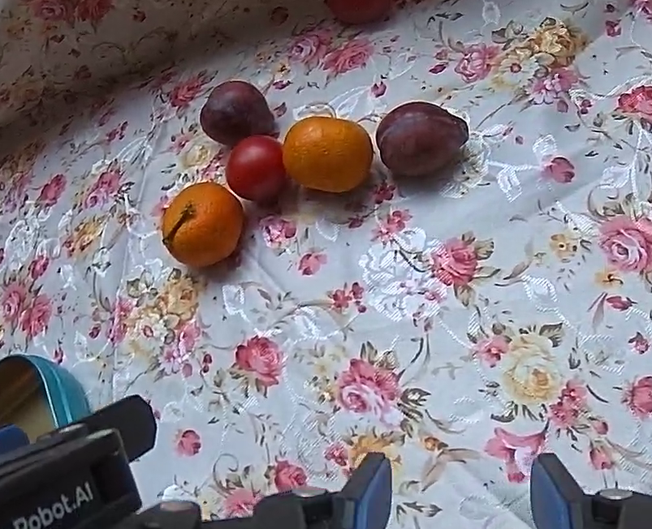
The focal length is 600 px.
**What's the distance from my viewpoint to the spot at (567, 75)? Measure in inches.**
Roughly 11.2 in

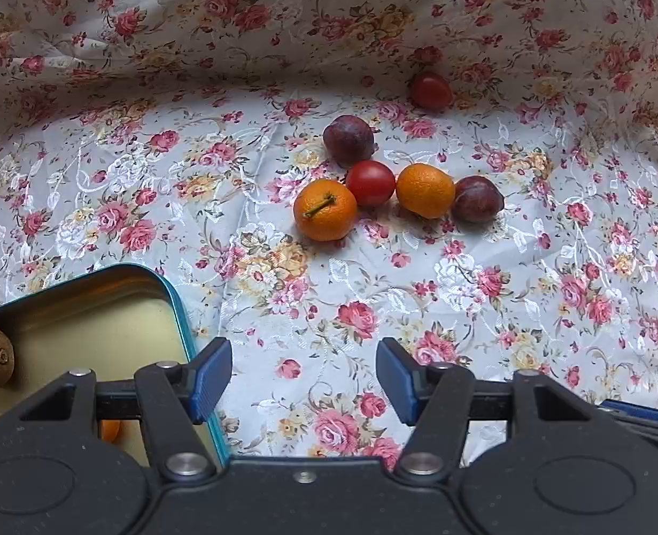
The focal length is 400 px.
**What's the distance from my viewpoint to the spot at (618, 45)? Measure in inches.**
Roughly 10.6 in

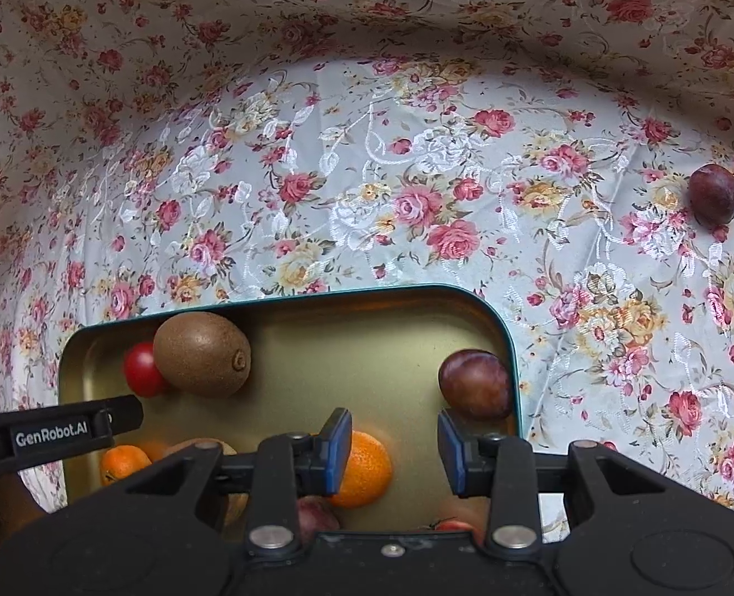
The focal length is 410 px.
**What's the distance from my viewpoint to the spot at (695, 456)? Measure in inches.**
Roughly 6.8 in

